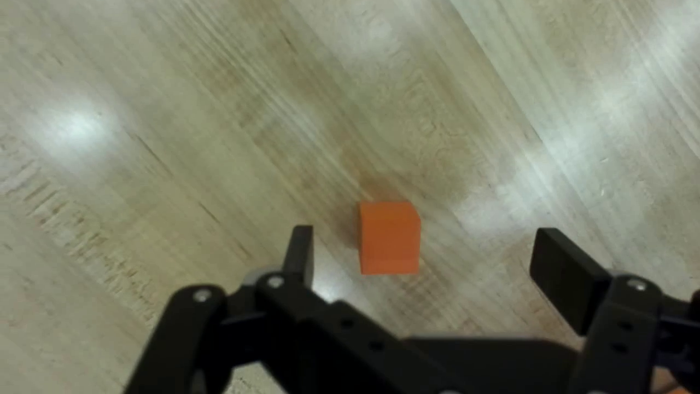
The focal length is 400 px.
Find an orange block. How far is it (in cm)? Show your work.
Position in the image: (390, 219)
Edge pixels: (359, 237), (419, 237)
Apparent span = 419 - 359 = 60 px
Real span ≈ 2.6 cm
Depth = focal length × real span / apparent span = 400 × 2.6 / 60 = 17.3 cm
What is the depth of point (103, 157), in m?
0.184
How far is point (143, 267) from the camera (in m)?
0.199
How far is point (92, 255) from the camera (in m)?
0.196
